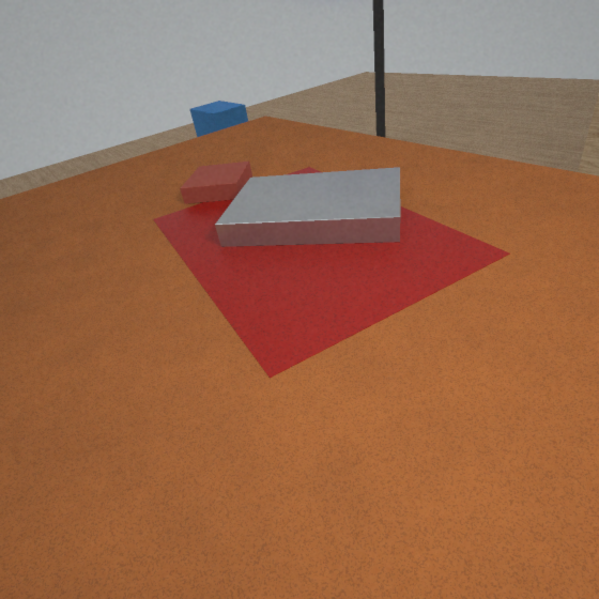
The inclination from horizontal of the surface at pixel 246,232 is 90 degrees.
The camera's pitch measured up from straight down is 54 degrees.
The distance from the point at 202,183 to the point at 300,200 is 23.6cm.
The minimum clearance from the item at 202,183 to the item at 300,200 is 2.6cm.
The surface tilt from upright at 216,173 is 90 degrees.
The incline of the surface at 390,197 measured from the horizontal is 0 degrees.
